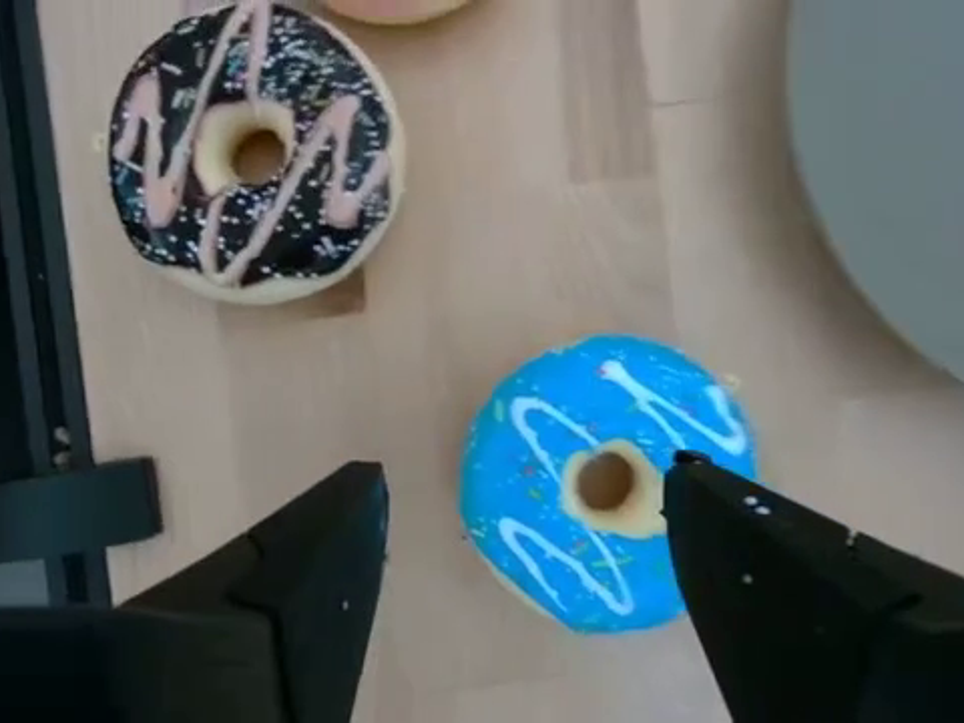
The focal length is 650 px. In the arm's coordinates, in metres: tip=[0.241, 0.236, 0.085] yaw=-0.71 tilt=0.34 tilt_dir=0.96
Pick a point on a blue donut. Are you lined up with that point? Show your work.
Blue donut: pixel (613, 398)
Going straight down, the gripper lands at: (512, 430)
Gap right in the picture ≈ 0.026 m
Gap up in the picture ≈ 0.009 m
Picture right, in the arm's axes = (cos(yaw), sin(yaw)) = (cos(-0.71), sin(-0.71)) = (0.758, -0.652)
Picture up, in the arm's axes = (-sin(yaw), cos(yaw)) = (0.652, 0.758)
Move = gap right · picture right + gap up · picture up = 0.026 · (0.758, -0.652) + 0.009 · (0.652, 0.758) = (0.026, -0.010) m
New position = tip + move = (0.241, 0.236) + (0.026, -0.010) = (0.267, 0.226) m
Distance to move = √(0.026² + (-0.010)²) = 0.028 m
Lined up (within 0.02 m)? 0.028 ≥ 0.02, so no
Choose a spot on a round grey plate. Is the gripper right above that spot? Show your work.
Round grey plate: pixel (948, 89)
Going straight down, the gripper lands at: (512, 430)
Gap right in the picture ≈ 0.129 m
Gap up in the picture ≈ 0.099 m
Picture right, in the arm's axes = (cos(yaw), sin(yaw)) = (cos(-0.71), sin(-0.71)) = (0.758, -0.652)
Picture up, in the arm's axes = (-sin(yaw), cos(yaw)) = (0.652, 0.758)
Move = gap right · picture right + gap up · picture up = 0.129 · (0.758, -0.652) + 0.099 · (0.652, 0.758) = (0.162, -0.009) m
New position = tip + move = (0.241, 0.236) + (0.162, -0.009) = (0.403, 0.227) m
Distance to move = √(0.162² + (-0.009)²) = 0.162 m
Lined up (within 0.02 m)? 0.162 ≥ 0.02, so no
